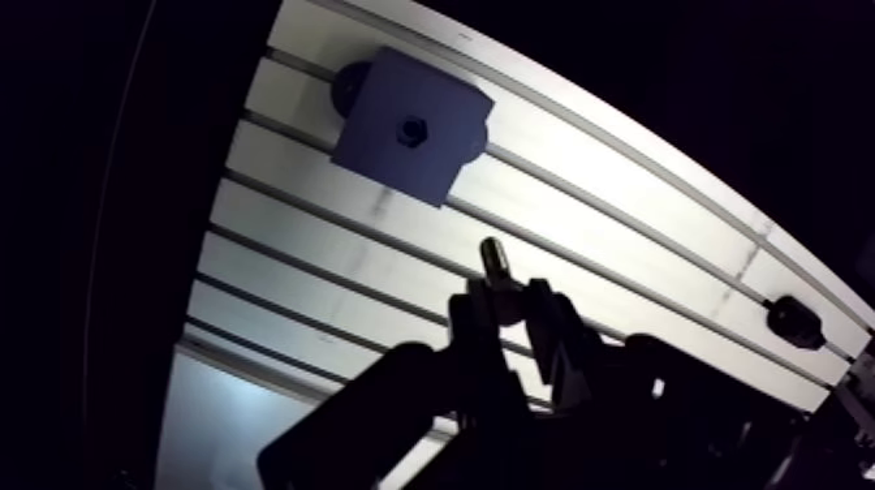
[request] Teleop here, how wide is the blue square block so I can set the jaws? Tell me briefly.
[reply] 7.7 centimeters or so.
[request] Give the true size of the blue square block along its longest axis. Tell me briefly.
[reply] Around 11.5 centimeters, longest side.
